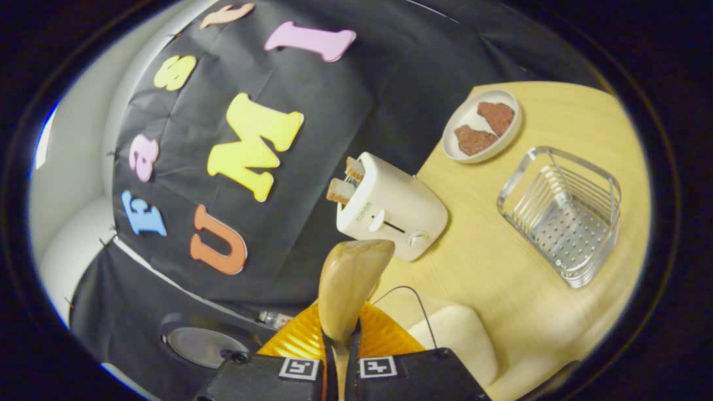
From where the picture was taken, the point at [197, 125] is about 58.8 centimetres away.
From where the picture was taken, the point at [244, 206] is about 68.7 centimetres away.
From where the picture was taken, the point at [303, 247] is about 74.6 centimetres away.
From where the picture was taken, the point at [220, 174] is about 65.3 centimetres away.
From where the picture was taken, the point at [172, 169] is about 62.1 centimetres away.
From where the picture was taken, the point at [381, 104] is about 55.9 centimetres away.
